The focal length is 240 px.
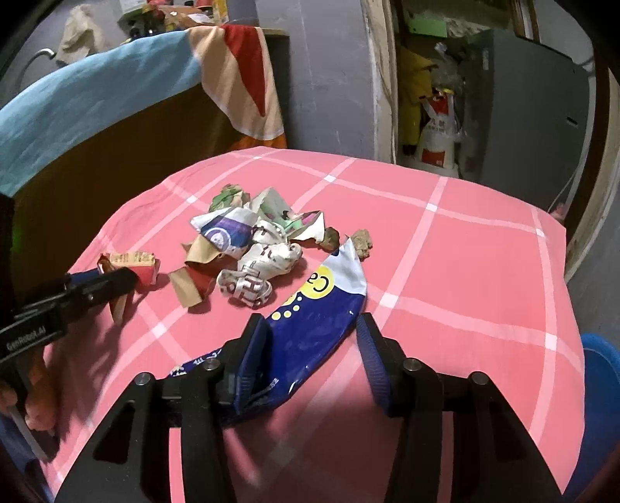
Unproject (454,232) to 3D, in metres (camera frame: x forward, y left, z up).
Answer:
(0.159, -0.114, 0.020)

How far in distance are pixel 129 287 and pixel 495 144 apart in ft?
3.467

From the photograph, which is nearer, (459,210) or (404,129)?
(459,210)

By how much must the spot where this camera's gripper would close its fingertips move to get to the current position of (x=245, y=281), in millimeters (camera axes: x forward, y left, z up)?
(3, 36, 23)

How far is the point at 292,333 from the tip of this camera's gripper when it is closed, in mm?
17

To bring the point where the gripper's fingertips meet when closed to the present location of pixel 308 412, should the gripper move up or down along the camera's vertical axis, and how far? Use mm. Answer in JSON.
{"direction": "down", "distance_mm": 32}

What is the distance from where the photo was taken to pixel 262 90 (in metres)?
0.402

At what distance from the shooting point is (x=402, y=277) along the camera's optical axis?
0.141m

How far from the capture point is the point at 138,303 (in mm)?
143

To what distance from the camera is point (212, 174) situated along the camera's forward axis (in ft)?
0.838

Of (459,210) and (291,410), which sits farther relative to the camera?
(459,210)

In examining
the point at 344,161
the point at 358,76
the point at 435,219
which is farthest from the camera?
the point at 358,76

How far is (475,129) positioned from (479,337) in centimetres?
114.2

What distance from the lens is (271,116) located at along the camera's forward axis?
17.56 inches

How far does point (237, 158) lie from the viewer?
0.935ft

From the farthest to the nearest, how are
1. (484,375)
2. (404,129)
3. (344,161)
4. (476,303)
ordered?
1. (404,129)
2. (344,161)
3. (476,303)
4. (484,375)

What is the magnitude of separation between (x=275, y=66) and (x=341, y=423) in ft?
2.372

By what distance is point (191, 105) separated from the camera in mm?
296

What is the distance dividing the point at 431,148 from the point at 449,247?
4.584ft

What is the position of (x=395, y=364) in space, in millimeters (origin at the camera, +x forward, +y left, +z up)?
(77, -32, -39)

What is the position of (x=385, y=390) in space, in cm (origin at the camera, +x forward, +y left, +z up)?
(7.0, -2.7, -4.6)

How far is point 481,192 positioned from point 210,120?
1.374 ft

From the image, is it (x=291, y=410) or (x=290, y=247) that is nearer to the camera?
(x=291, y=410)

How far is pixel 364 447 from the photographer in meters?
0.073

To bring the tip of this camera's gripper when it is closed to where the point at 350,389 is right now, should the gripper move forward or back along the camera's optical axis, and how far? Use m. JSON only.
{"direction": "back", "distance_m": 0.034}

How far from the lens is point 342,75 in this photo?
1.482ft

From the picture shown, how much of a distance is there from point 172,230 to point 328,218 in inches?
5.67
